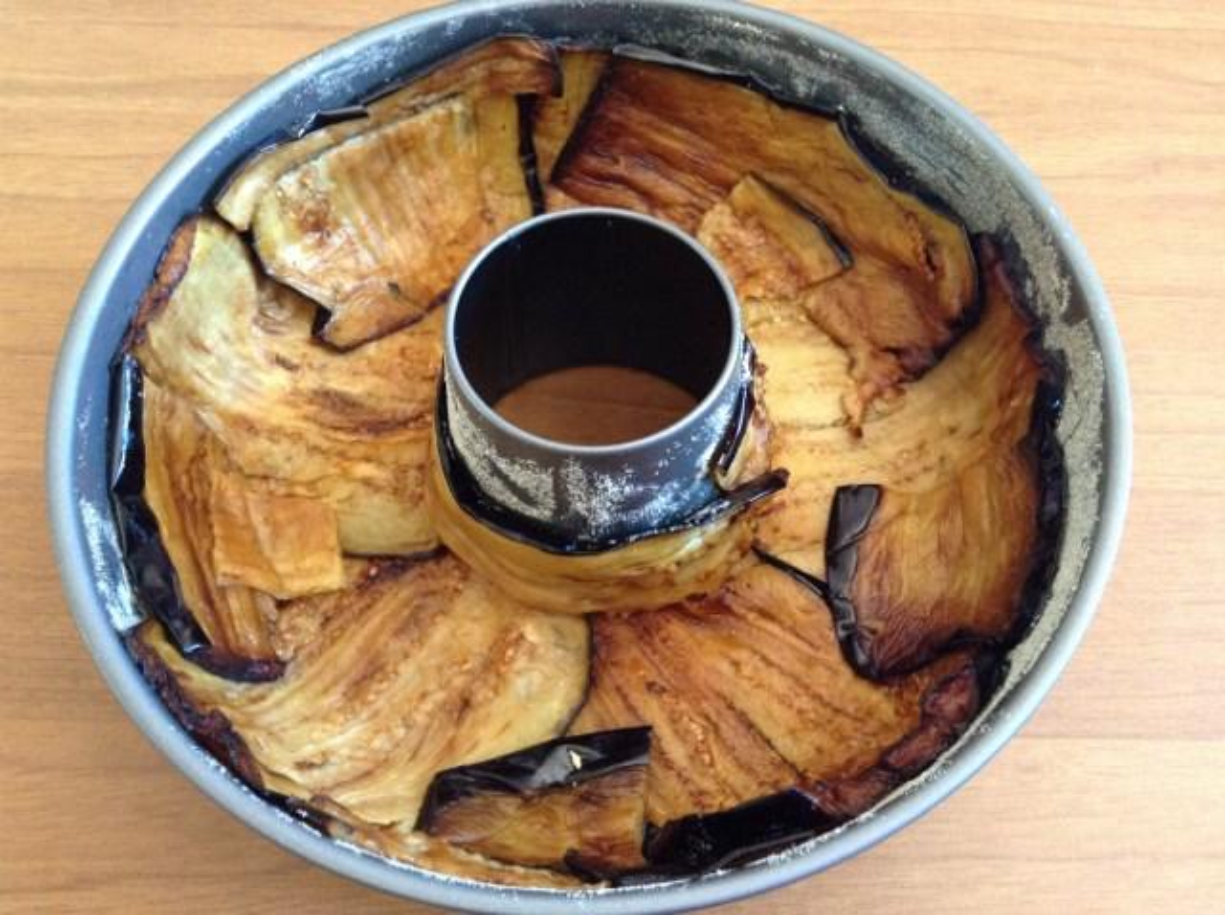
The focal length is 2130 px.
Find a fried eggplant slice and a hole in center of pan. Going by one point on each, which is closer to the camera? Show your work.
Fried eggplant slice: at (395, 690), depth ~ 50.6 cm
Hole in center of pan: at (594, 328), depth ~ 56.2 cm
Comparison: 50.6 < 56.2
Closer to the camera: fried eggplant slice
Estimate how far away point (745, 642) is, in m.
0.513
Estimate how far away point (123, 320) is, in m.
0.496
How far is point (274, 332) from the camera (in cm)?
54.0
